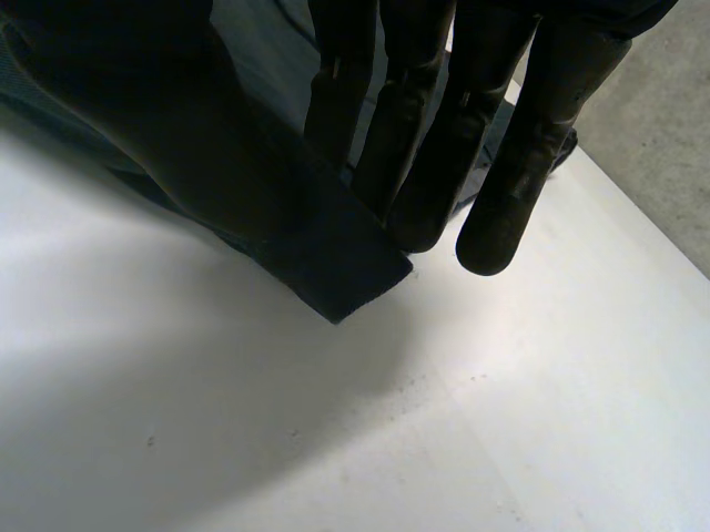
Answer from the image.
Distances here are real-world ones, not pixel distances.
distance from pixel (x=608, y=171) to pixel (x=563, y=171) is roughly 13.3 cm
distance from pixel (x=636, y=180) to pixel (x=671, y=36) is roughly 17.6 cm
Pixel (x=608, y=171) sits 60.0 cm from the camera.
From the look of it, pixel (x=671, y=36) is 53.6 cm from the camera.
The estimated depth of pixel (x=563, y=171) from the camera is 51.9 cm.
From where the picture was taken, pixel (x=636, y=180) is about 57.8 cm away.
